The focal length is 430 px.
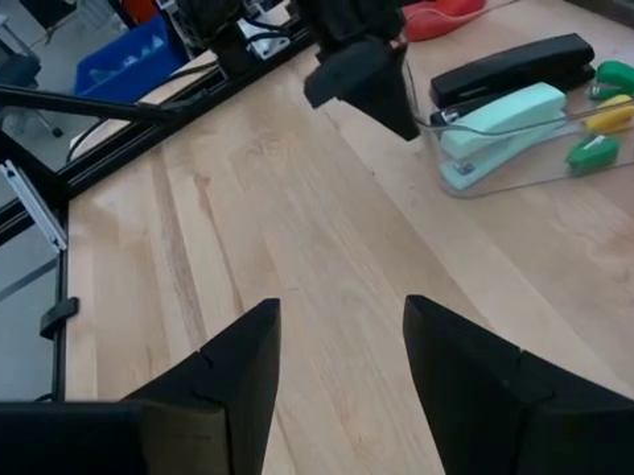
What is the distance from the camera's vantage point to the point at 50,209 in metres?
0.659

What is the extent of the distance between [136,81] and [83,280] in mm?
1846

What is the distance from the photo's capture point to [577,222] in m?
0.360

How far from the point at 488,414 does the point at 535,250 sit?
0.331 m

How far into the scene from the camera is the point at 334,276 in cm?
41.9

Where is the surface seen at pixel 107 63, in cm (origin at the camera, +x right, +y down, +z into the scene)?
(-113.8, -94.3, 226.2)

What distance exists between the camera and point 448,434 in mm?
82

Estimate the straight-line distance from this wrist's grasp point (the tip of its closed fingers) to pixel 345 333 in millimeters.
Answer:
281

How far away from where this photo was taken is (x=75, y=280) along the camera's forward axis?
1.868ft

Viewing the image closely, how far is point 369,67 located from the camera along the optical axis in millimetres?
285

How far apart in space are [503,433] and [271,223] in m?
0.434

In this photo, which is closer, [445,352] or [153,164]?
[445,352]

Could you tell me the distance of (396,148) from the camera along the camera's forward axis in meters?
0.481

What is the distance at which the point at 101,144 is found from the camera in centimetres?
70.4

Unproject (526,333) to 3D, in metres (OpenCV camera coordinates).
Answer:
(0.158, 0.073, 0.328)

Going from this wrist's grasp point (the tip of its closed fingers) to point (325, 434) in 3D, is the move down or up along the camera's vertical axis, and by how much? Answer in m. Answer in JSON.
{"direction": "down", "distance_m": 0.139}

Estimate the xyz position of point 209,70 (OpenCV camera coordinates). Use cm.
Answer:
(-18.3, -28.3, 71.5)

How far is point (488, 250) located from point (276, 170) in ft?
0.894

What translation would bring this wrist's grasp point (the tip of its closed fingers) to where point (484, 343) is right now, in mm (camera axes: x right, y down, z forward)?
(24, 0, -31)

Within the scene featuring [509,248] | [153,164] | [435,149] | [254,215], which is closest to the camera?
[509,248]

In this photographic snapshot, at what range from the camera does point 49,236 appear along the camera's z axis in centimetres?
61.7

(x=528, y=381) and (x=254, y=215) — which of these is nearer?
(x=528, y=381)

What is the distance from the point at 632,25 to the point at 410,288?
0.364 meters

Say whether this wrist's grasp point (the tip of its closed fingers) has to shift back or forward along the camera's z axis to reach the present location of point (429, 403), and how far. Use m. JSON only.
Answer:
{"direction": "back", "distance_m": 0.019}

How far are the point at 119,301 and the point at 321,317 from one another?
27.2 centimetres

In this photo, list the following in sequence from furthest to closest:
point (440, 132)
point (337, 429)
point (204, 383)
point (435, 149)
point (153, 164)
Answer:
point (153, 164) > point (435, 149) > point (440, 132) > point (337, 429) > point (204, 383)
